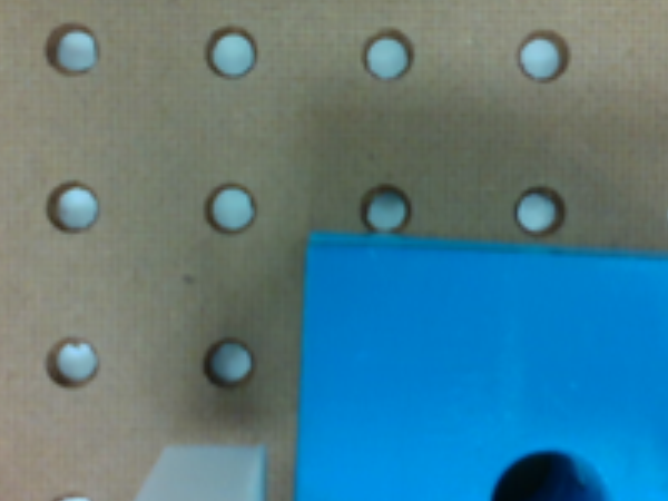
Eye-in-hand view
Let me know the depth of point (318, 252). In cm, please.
13.5 centimetres.

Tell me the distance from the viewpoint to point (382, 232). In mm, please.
168 millimetres.

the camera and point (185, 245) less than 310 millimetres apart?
Yes.

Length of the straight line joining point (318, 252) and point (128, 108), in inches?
1.9 inches.

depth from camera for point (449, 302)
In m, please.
0.136 metres.

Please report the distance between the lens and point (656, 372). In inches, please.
5.5 inches.

